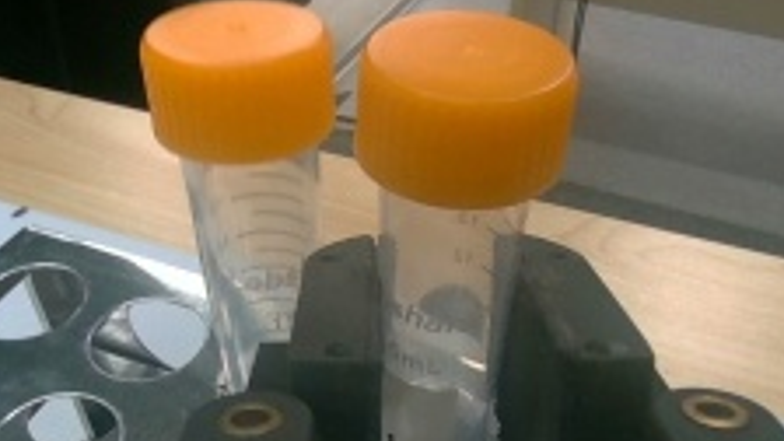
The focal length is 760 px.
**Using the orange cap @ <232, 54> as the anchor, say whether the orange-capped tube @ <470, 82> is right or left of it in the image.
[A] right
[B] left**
[A]

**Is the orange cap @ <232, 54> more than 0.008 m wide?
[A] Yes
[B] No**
[A]

